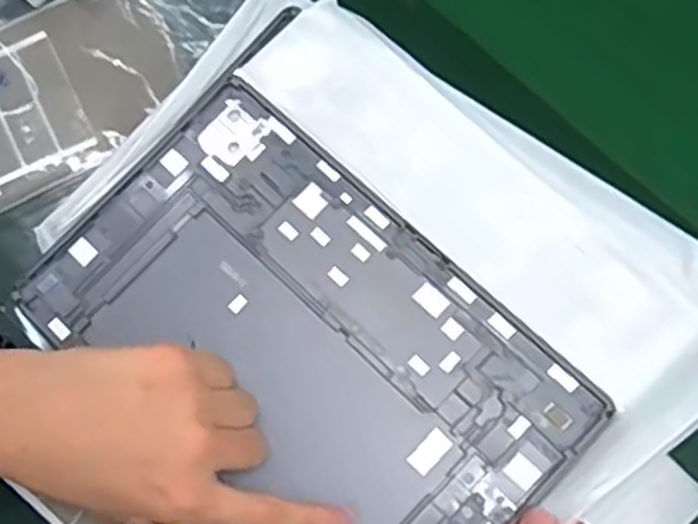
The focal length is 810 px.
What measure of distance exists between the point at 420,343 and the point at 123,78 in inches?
9.00

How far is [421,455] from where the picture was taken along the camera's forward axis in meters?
0.395

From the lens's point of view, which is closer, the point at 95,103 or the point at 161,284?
the point at 161,284

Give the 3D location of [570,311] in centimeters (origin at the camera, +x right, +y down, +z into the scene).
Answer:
(10.8, 2.4, 41.9)

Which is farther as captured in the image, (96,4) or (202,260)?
(96,4)

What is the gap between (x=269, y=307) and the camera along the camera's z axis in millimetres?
410

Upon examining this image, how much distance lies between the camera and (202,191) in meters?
0.421

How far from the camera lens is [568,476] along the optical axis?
0.387 m

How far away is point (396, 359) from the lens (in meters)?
0.404

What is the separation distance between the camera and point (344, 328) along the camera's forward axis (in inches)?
16.06

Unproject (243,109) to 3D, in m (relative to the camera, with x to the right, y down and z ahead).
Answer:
(-0.057, -0.082, 0.432)

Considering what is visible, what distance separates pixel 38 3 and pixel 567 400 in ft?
1.208

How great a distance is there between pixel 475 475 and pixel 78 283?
0.219 m

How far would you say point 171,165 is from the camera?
0.424 m

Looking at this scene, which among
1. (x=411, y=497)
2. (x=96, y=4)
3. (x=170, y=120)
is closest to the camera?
(x=411, y=497)

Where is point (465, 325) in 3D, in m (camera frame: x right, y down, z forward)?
(0.056, 0.031, 0.407)

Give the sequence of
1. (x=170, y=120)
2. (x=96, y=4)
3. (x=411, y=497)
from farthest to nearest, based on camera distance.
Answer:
(x=96, y=4) > (x=170, y=120) > (x=411, y=497)

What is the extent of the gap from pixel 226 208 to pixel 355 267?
0.240 feet

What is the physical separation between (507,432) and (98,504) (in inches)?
7.55

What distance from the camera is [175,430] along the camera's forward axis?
1.080 ft

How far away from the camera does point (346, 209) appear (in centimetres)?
42.1

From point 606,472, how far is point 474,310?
9.3 centimetres

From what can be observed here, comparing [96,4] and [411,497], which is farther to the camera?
[96,4]
